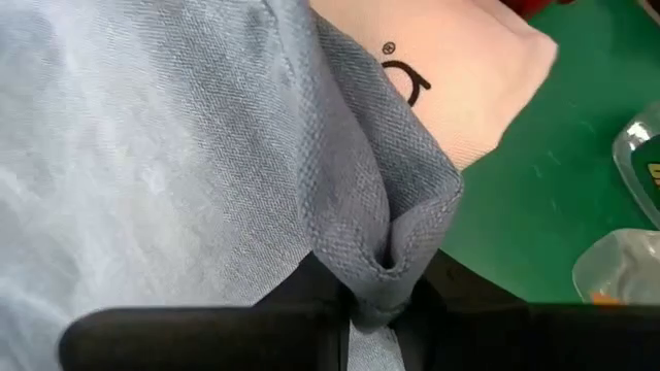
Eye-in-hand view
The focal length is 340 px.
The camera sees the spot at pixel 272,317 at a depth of 35 mm.
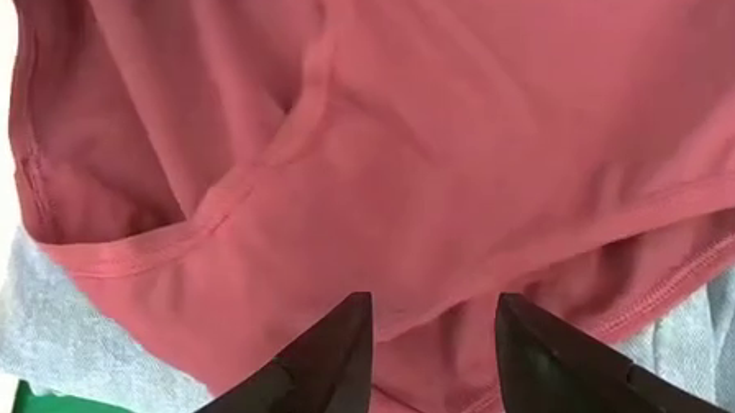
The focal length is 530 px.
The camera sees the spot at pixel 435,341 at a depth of 139 mm.
